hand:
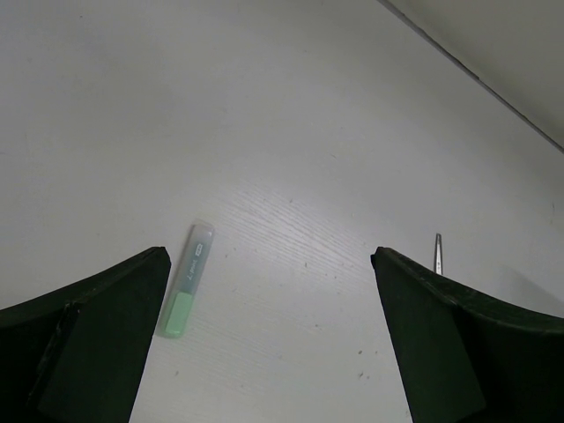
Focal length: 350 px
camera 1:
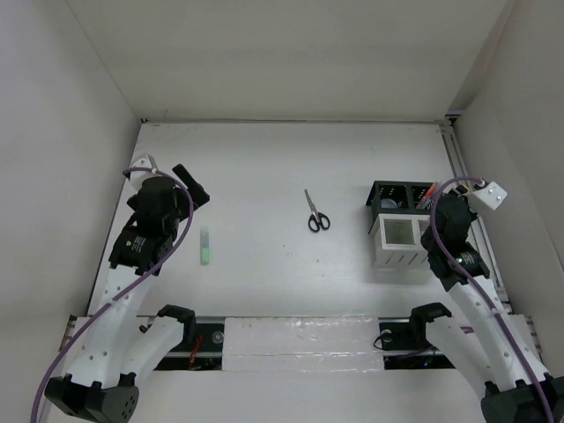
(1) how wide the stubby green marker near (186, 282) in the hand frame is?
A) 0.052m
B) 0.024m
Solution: B
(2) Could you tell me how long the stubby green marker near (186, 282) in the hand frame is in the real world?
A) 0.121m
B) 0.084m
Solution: A
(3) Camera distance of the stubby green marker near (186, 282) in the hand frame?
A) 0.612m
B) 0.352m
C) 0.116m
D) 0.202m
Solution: B
